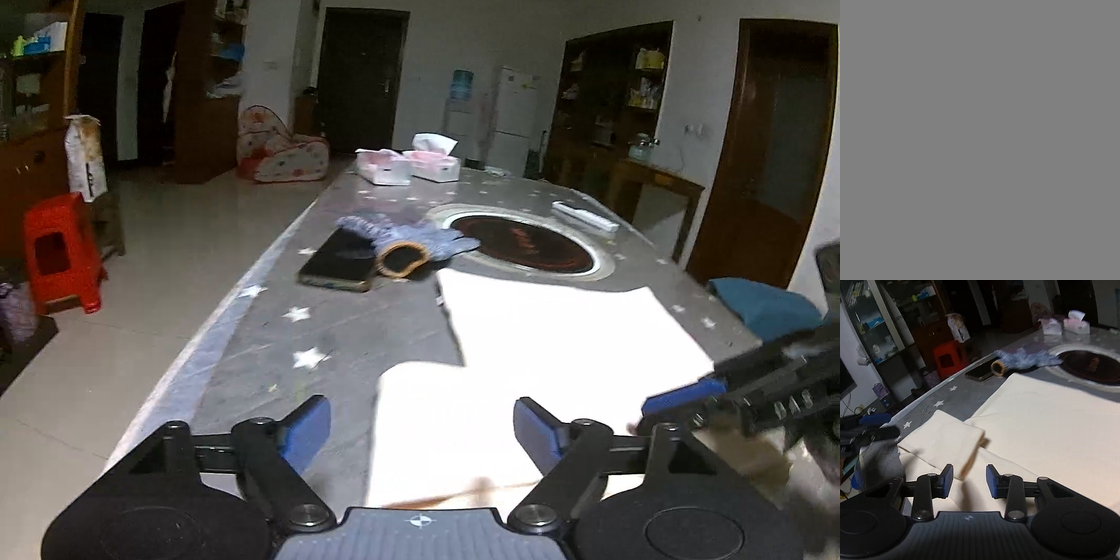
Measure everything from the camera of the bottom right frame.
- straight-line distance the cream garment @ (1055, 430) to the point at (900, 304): 92 inches
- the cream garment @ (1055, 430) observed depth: 8 inches
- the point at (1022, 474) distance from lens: 7 inches
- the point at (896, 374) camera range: 65 inches
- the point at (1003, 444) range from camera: 9 inches
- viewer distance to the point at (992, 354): 21 inches
